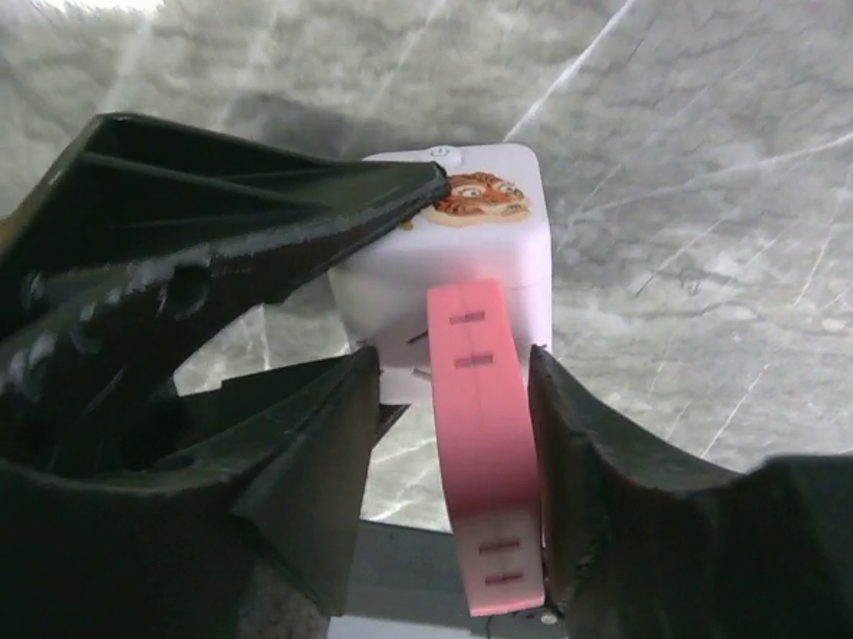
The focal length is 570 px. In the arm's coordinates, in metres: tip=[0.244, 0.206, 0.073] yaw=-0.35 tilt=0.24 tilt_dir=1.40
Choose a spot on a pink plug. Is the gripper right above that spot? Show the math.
Pink plug: pixel (486, 445)
Going straight down, the gripper lands at: (464, 238)
Offset right in the image ≈ 0.011 m
Offset up in the image ≈ 0.018 m (measured in the arm's xy plane; from this camera angle, the point appears below the landing spot)
Image right, in the arm's axes = (cos(yaw), sin(yaw)) = (cos(-0.35), sin(-0.35)) = (0.939, -0.343)
Image up, in the arm's axes = (-sin(yaw), cos(yaw)) = (0.343, 0.939)
Move = offset right * image right + offset up * image up = 0.011 * (0.939, -0.343) + 0.018 * (0.343, 0.939) = (0.017, 0.013) m
Target = tip + move = (0.244, 0.206) + (0.017, 0.013) = (0.261, 0.219) m
Length of the move = sqrt(0.017^2 + 0.013^2) = 0.021 m
Lined up (within 0.02 m)? 0.021 >= 0.02, so no
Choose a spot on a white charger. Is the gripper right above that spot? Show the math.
White charger: pixel (486, 230)
Going straight down, the gripper lands at: (464, 238)
Offset right in the image ≈ 0.008 m
Offset up in the image ≈ 0.036 m
Image right, in the arm's axes = (cos(yaw), sin(yaw)) = (cos(-0.35), sin(-0.35)) = (0.939, -0.343)
Image up, in the arm's axes = (-sin(yaw), cos(yaw)) = (0.343, 0.939)
Move = offset right * image right + offset up * image up = 0.008 * (0.939, -0.343) + 0.036 * (0.343, 0.939) = (0.020, 0.031) m
Target = tip + move = (0.244, 0.206) + (0.020, 0.031) = (0.264, 0.237) m
Length of the move = sqrt(0.020^2 + 0.031^2) = 0.037 m
Lined up (within 0.02 m)? 0.037 >= 0.02, so no
